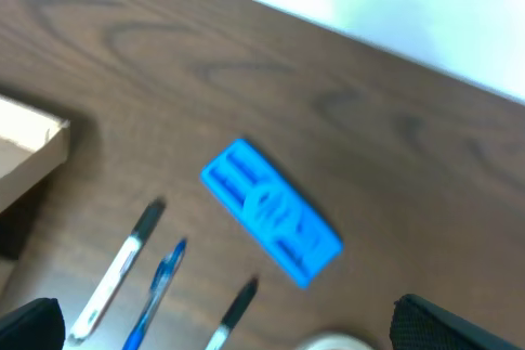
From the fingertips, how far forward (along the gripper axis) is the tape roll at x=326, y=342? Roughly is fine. about 0.16 meters
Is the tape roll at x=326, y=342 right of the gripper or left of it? right
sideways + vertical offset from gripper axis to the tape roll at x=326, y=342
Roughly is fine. 0.09 meters to the right, 0.19 meters down
